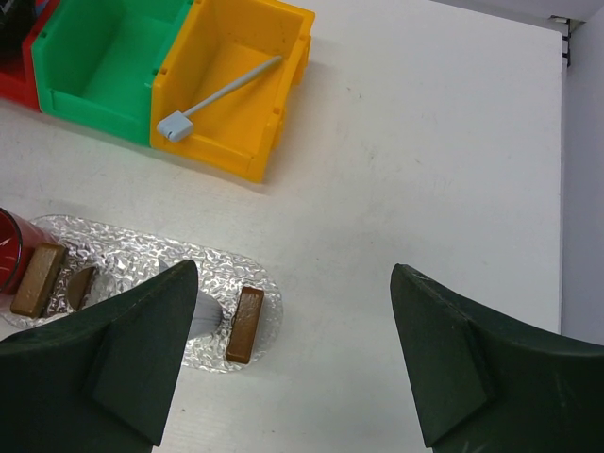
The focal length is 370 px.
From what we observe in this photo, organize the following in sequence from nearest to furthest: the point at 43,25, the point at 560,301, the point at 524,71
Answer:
1. the point at 43,25
2. the point at 560,301
3. the point at 524,71

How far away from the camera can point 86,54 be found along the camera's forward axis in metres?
0.402

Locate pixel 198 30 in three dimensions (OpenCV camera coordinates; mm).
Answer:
(-104, -199, 377)

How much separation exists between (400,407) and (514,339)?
336 millimetres

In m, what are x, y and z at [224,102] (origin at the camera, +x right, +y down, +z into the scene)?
(-0.088, -0.142, 0.429)

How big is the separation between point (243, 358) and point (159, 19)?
409 mm

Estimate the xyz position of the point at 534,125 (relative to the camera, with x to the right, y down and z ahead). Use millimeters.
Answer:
(294, -124, 461)

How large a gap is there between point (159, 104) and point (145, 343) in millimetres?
306

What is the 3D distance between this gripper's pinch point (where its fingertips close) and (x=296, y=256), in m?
0.245

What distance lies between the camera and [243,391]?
0.356 meters

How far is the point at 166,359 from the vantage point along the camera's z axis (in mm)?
114

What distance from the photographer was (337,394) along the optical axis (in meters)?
0.362

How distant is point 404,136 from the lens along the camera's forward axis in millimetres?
442

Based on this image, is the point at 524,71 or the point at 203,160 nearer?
the point at 203,160

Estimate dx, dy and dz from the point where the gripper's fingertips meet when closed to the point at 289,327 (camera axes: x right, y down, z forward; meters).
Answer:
(-0.008, 0.085, 0.225)

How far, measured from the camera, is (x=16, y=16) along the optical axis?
34.9cm

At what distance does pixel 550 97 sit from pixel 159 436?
0.564 meters

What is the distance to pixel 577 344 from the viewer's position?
69 mm

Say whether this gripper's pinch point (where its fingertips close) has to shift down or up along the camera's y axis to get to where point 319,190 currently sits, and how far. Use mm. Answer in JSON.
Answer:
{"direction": "up", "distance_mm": 58}

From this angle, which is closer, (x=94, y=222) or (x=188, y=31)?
(x=188, y=31)

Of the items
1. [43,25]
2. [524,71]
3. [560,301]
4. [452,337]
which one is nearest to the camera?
[452,337]

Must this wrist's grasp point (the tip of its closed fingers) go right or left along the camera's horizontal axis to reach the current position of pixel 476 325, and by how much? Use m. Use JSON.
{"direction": "right", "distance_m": 0.043}

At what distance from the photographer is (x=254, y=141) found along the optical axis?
0.420m

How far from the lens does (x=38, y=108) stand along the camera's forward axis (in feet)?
1.252

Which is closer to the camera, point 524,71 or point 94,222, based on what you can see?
point 94,222

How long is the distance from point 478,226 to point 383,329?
163 mm

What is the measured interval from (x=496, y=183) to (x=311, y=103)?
9.40 inches
